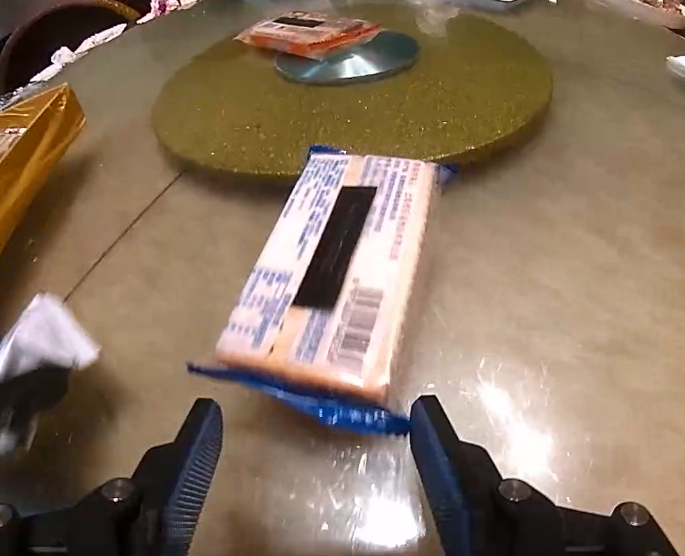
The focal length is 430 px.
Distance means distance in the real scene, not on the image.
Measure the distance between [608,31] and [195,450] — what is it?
1.894 feet

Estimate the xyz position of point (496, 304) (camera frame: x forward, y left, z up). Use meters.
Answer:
(0.186, -0.070, -0.011)

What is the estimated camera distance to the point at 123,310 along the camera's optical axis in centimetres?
21.2

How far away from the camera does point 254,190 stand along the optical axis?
0.256 meters

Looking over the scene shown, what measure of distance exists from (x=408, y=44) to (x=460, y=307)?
0.245m

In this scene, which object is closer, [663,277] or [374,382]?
[374,382]

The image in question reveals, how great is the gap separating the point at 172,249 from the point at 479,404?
0.184 m

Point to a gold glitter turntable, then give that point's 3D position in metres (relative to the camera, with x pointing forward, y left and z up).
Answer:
(351, 114), at (0.261, -0.007, 0.105)

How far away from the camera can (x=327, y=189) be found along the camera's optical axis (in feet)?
0.518

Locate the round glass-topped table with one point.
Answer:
(596,294)

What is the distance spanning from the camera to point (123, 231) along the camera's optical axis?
25.3 cm

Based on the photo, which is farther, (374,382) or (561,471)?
(561,471)

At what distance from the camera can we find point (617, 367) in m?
0.157

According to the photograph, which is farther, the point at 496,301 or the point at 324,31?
the point at 324,31

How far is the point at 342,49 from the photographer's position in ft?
0.995

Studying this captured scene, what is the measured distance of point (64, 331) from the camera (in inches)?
5.46

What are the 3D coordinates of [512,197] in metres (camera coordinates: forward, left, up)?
(0.225, -0.096, 0.046)

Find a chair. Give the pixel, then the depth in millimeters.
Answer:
(59, 31), 1178 millimeters

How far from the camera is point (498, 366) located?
167 millimetres

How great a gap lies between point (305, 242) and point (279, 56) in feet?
0.857
